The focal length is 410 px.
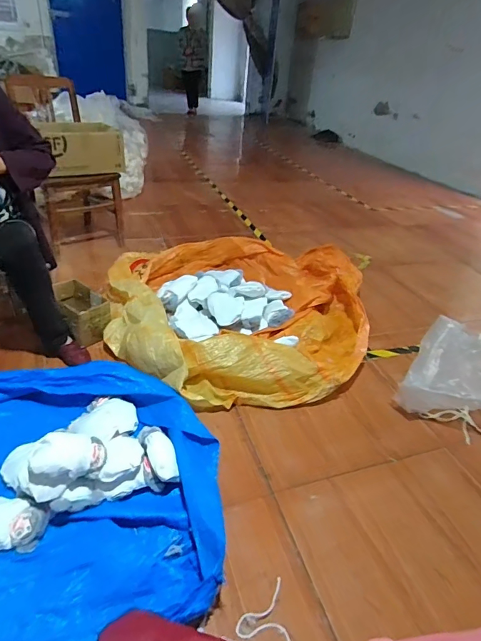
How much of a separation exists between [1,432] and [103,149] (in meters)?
1.320

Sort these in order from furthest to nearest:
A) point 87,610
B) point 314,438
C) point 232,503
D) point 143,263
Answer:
point 143,263
point 314,438
point 232,503
point 87,610

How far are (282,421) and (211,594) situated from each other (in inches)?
23.11

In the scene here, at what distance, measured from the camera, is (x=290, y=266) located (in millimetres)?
2029

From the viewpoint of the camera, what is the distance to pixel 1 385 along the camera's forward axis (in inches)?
49.68

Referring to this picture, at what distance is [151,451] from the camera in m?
1.092

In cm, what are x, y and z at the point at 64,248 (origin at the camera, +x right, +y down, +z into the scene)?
(-89.1, -36.7, 208.3)

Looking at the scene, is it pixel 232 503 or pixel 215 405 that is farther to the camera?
pixel 215 405

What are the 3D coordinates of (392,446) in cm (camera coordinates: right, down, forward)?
(49.2, 40.7, 132.8)

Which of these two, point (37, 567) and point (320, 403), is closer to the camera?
point (37, 567)

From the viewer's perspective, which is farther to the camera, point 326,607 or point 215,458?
point 215,458

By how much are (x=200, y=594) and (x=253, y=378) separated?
2.172 ft

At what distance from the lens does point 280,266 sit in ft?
6.695

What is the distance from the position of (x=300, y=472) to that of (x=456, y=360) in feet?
2.390

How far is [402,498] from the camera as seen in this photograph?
1.153 m

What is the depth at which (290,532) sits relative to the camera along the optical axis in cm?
103.0

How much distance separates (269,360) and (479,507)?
0.735 metres

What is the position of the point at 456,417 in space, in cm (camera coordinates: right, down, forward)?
(74.4, 33.6, 141.7)

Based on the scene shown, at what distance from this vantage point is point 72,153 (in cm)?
186.8

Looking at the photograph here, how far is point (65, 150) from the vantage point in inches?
73.09

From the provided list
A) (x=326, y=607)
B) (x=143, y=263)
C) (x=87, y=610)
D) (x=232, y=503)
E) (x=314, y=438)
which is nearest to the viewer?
(x=87, y=610)

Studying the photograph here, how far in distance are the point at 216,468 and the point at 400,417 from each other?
68.4 centimetres

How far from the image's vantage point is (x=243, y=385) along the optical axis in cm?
136.5
